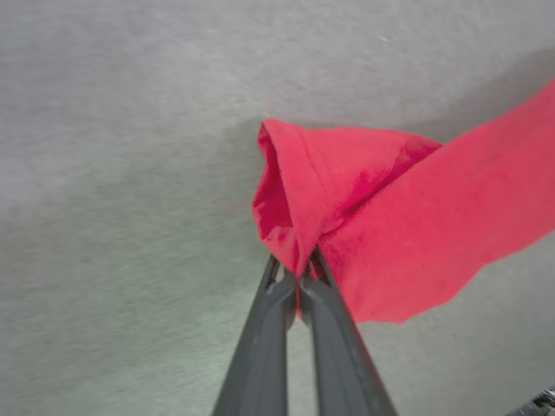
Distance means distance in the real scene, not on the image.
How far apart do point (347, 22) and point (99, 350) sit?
10.32 inches

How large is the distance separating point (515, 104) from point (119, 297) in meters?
0.312

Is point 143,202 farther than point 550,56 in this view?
No

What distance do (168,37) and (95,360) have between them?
19.7cm

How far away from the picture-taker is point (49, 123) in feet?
0.556

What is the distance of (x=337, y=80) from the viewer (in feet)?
0.622

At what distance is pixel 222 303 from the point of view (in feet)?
0.567

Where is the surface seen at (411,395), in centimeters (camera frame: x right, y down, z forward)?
(9.5, 13.4, 19.7)

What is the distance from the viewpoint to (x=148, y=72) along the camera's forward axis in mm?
178

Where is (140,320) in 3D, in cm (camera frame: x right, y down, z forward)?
(-7.8, 6.4, 16.8)

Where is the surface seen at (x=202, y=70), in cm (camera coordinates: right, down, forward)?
(-4.8, -8.7, 18.1)

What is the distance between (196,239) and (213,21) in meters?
0.142

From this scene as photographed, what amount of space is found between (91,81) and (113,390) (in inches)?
7.12

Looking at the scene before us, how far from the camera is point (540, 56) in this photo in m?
0.215

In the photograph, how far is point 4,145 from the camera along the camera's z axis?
16.7cm

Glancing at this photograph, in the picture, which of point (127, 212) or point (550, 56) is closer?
point (127, 212)

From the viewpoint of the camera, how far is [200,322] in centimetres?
17.1

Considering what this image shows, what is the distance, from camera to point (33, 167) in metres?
0.167

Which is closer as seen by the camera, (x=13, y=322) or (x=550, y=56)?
(x=13, y=322)

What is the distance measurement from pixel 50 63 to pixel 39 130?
0.042 meters

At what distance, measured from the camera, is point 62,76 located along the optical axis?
173 millimetres
